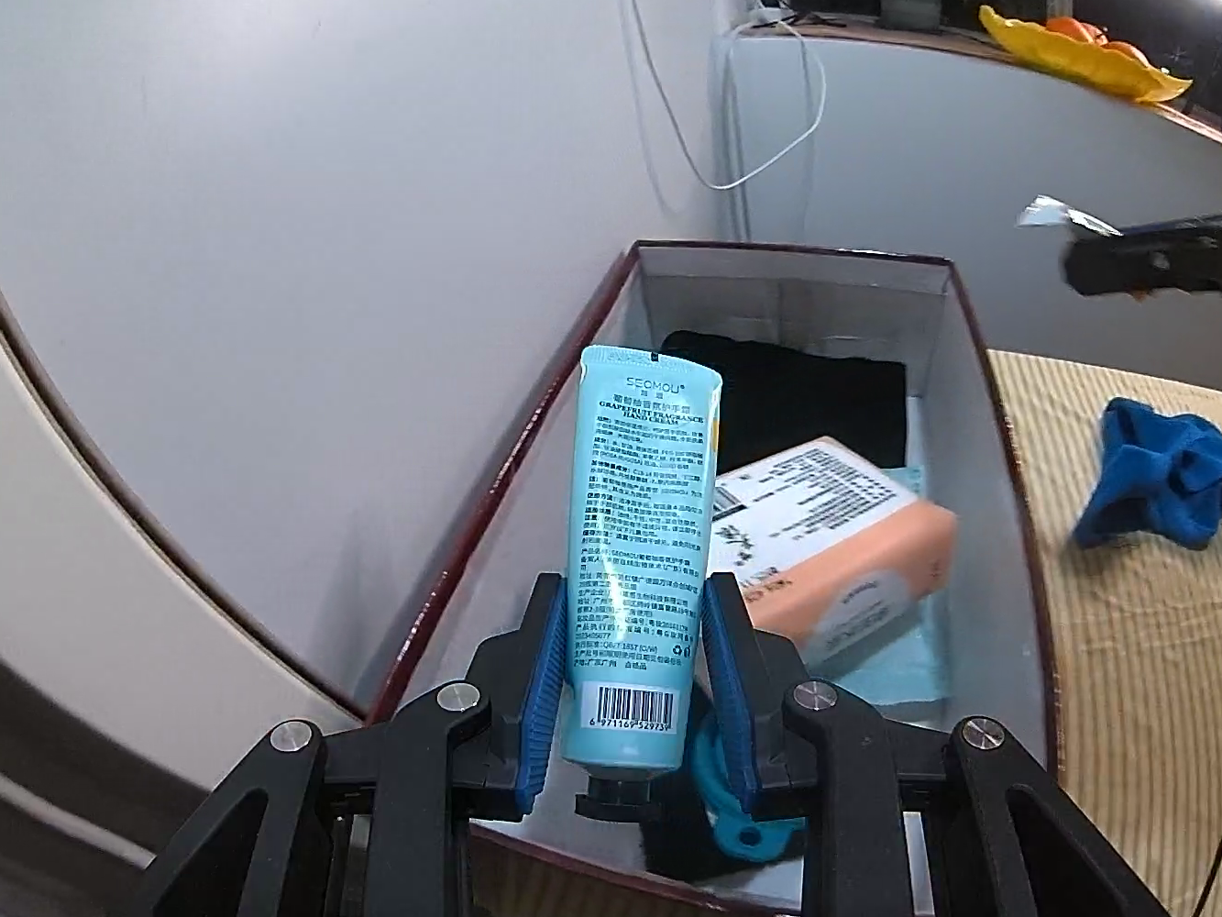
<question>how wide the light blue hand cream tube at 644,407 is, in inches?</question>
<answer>Roughly 1.1 inches.</answer>
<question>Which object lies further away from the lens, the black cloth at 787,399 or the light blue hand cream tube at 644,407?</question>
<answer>The black cloth.</answer>
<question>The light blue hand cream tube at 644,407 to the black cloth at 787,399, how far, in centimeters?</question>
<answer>Roughly 19.6 centimeters.</answer>
